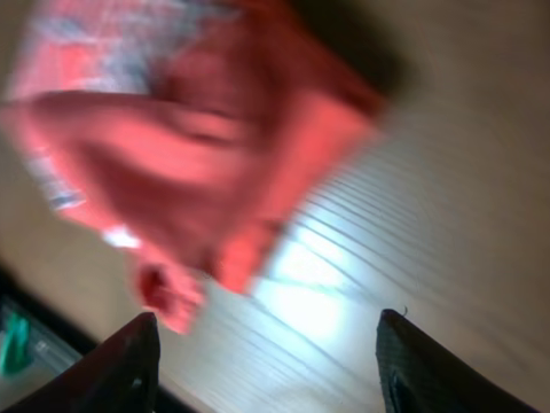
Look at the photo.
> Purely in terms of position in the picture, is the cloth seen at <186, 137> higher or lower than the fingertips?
higher
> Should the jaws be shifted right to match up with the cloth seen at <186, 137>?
no
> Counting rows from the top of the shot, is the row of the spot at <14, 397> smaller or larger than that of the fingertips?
larger
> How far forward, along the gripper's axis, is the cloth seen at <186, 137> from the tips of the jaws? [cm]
6.3
